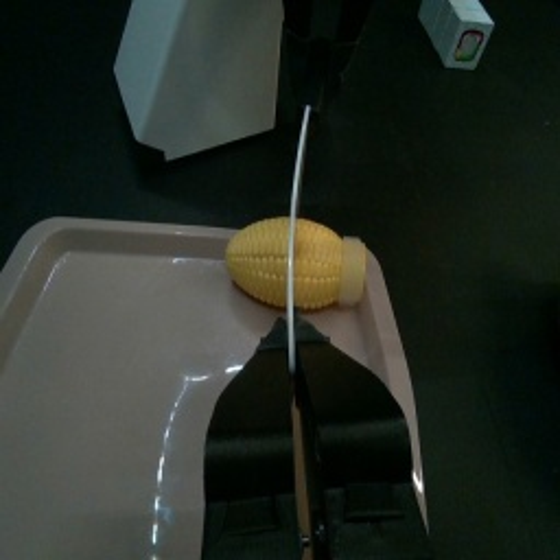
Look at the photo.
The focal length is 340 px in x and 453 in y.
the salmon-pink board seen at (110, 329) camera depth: 16 cm
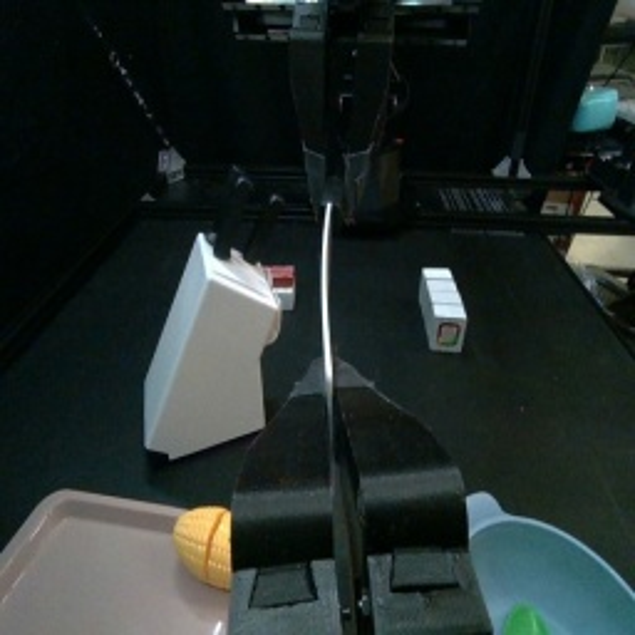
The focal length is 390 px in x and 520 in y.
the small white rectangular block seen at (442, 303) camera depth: 39 cm
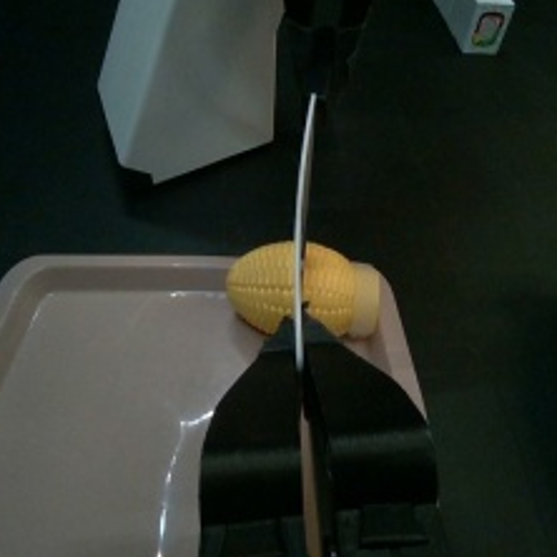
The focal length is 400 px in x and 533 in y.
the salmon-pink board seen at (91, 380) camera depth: 18 cm
